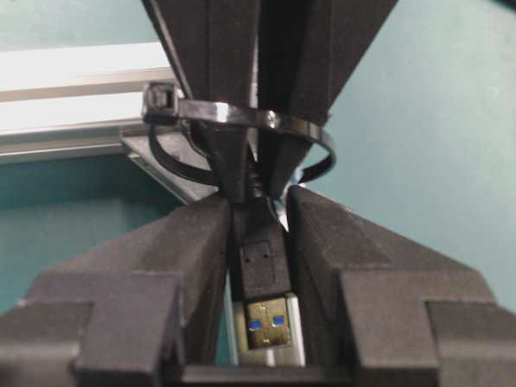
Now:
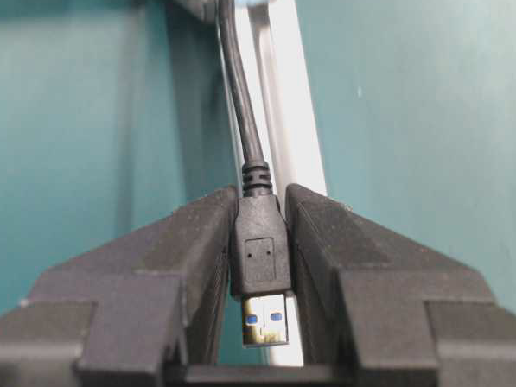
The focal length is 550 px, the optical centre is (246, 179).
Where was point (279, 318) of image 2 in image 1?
moved
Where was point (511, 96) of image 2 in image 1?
out of view
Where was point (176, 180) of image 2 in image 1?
out of view
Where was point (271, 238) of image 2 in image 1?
moved
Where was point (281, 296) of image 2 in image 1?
moved
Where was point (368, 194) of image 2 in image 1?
out of view
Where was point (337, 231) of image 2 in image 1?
on the gripper
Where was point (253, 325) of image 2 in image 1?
moved
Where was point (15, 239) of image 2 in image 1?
out of view
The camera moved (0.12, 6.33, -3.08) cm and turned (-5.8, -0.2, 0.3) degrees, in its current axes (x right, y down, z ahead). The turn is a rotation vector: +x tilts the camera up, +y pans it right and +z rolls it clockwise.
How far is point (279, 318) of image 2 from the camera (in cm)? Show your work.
Match in image 1: it moved, so can't triangulate
Depth ≈ 12.7 cm
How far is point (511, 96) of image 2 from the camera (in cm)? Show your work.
Match in image 1: out of view, so can't triangulate
Depth ≈ 24.5 cm
